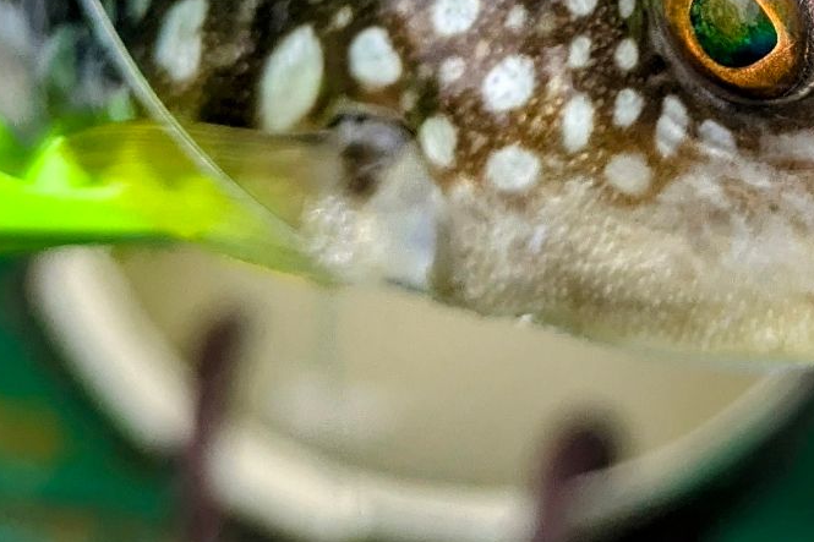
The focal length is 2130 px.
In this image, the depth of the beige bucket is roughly 0.513 meters.
